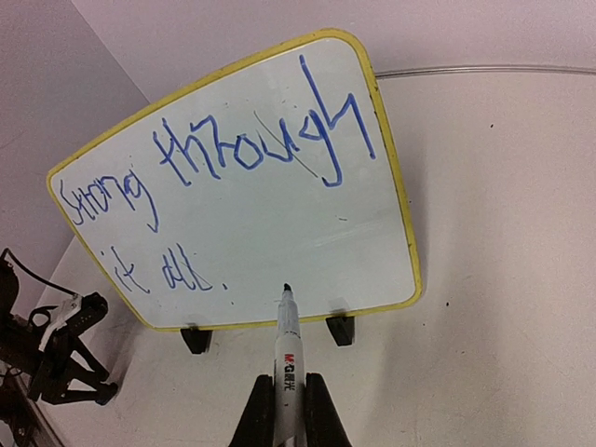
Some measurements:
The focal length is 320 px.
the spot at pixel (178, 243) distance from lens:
250 mm
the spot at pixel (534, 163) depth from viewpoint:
277 mm
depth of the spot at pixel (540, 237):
234 mm
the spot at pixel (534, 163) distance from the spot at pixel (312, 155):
269 mm
